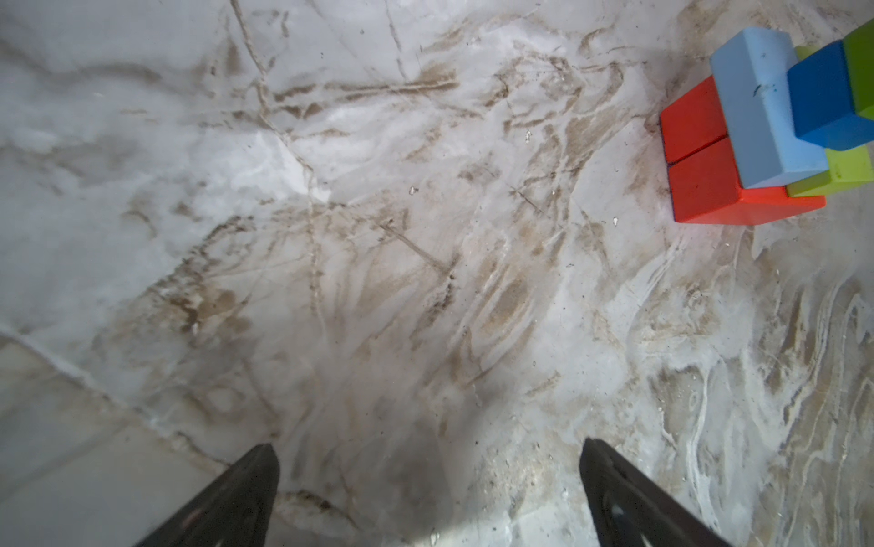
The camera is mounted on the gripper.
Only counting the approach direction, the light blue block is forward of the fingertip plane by 0.071 meters.
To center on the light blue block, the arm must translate right.
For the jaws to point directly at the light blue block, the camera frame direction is up.
